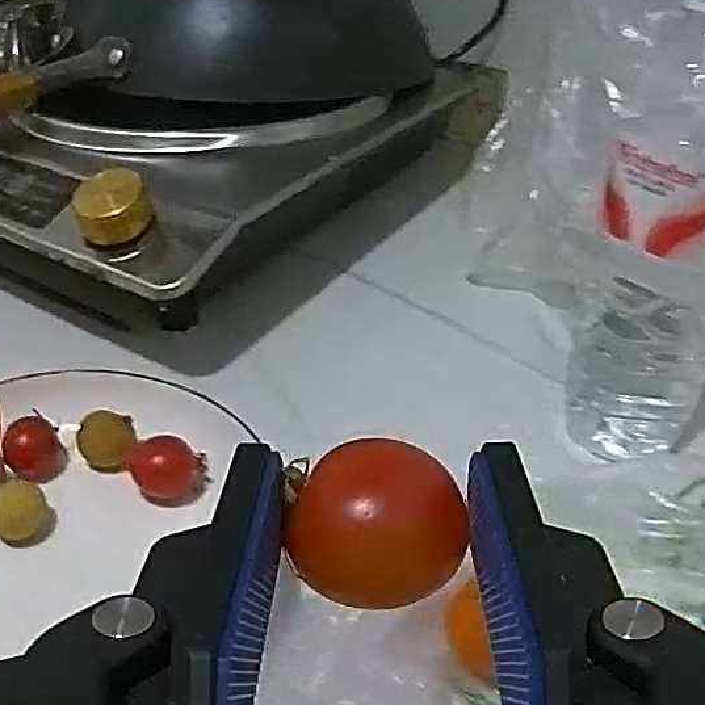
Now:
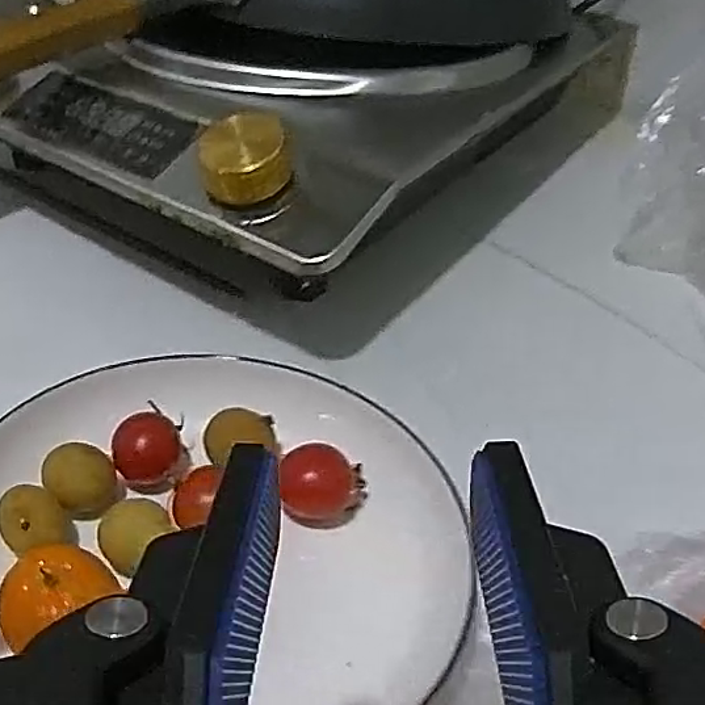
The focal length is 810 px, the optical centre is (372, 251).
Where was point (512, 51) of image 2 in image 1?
[368, 101]
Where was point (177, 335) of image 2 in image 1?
[64, 358]
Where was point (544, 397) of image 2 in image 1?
[392, 401]
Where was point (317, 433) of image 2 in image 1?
[167, 428]
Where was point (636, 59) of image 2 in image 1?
[507, 102]
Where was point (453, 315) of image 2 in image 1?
[310, 336]
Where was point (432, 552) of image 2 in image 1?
hidden
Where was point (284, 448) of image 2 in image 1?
[139, 439]
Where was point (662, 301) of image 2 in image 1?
[508, 315]
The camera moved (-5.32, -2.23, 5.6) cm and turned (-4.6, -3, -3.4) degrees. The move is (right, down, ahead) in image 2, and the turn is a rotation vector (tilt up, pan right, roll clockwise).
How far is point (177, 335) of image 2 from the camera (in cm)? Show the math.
Match in image 1: (64, 358)
Lens distortion: too large to triangulate
Depth by eye ≈ 37.0 cm
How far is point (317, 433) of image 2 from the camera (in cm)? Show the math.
Match in image 1: (167, 428)
Lens distortion: too large to triangulate
Depth by eye ≈ 29.7 cm
